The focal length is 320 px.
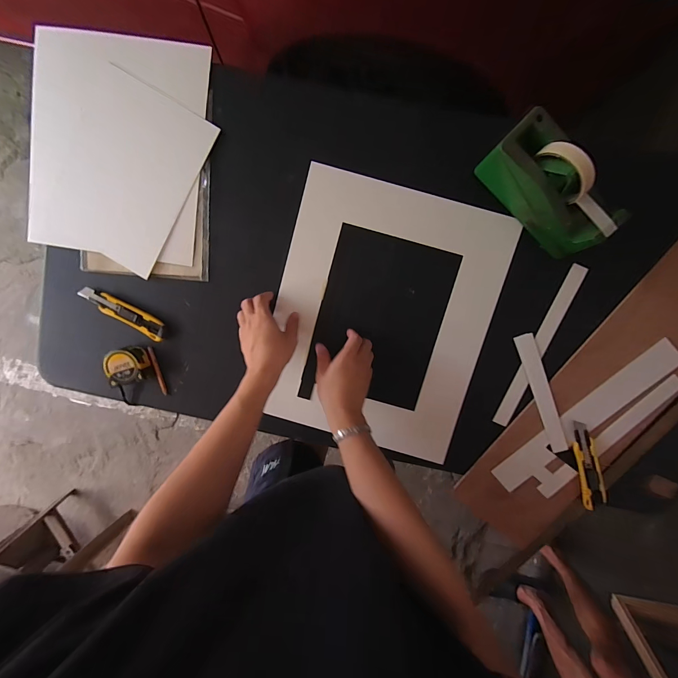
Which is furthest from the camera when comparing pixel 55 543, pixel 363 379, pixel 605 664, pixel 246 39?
pixel 55 543

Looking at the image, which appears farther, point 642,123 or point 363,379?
point 642,123

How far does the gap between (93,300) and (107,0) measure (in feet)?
5.450

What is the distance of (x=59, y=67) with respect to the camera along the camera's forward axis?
532mm

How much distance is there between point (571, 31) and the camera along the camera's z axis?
2.120 ft

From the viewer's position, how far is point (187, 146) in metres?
0.553

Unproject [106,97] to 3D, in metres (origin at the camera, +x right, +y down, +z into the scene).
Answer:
(-0.392, -0.406, 0.544)

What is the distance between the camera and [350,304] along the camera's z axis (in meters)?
0.583

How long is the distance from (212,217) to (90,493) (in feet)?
5.117

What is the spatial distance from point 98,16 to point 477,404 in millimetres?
2128

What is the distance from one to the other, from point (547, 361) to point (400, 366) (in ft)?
0.819

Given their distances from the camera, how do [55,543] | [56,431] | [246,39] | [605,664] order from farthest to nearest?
[56,431]
[55,543]
[605,664]
[246,39]

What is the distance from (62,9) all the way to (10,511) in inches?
84.24

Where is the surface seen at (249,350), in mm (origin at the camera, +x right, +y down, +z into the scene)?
(-135, 17, 487)

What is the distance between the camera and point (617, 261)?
108.5 cm

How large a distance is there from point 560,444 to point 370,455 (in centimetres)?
38.0

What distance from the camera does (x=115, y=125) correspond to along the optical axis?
22.00 inches

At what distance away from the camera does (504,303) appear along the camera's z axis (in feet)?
1.807

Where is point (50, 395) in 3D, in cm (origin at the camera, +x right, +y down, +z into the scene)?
(-125.2, 24.3, 140.2)

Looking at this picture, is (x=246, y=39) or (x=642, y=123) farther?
(x=642, y=123)

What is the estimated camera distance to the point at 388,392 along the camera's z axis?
1.928 ft

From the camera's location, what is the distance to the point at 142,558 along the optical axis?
0.298 metres

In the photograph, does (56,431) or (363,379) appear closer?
(363,379)
